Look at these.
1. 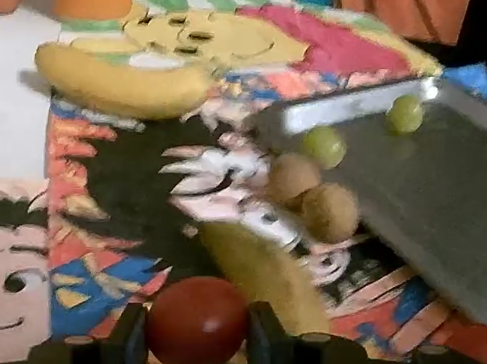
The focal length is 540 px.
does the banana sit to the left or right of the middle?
left
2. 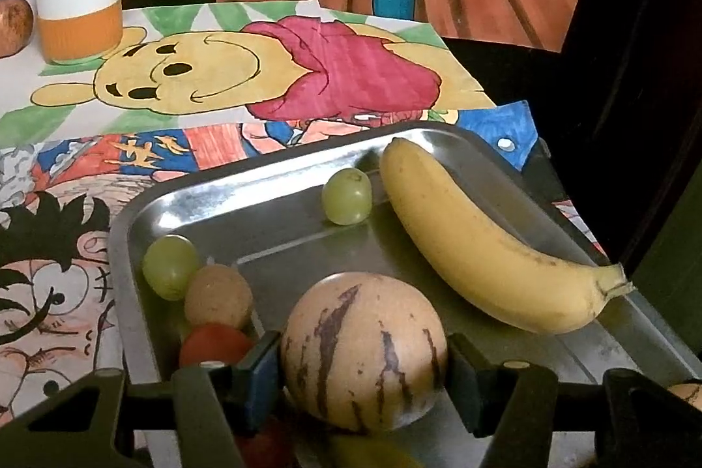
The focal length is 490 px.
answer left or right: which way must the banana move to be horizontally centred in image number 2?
left
